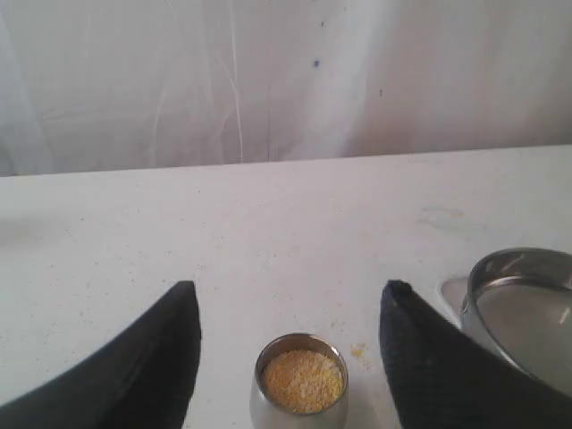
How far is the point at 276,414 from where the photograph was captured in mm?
291

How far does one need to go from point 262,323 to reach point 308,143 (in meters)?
0.430

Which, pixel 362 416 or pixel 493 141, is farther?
pixel 493 141

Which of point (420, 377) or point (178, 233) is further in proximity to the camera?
point (178, 233)

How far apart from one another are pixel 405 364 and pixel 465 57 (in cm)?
74.9

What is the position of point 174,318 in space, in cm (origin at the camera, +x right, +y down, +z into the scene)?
(-2.6, 2.9, 10.3)

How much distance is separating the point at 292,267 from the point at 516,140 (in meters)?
0.588

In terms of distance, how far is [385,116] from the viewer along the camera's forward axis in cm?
78.8

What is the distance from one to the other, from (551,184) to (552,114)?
21.8 centimetres

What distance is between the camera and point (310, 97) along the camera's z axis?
0.757 m

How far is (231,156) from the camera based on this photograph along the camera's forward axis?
798mm

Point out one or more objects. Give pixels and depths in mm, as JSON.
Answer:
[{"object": "grains", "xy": [301, 379], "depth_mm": 319}, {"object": "steel cup", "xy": [299, 401], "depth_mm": 304}]

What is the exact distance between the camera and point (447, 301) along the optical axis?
0.467 meters

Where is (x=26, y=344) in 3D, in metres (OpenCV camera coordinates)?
(-0.240, 0.138, 0.412)

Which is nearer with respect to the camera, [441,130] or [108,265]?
[108,265]

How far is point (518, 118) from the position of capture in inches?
32.87

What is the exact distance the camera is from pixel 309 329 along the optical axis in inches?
17.22

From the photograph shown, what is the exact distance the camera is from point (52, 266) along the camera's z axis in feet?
1.646
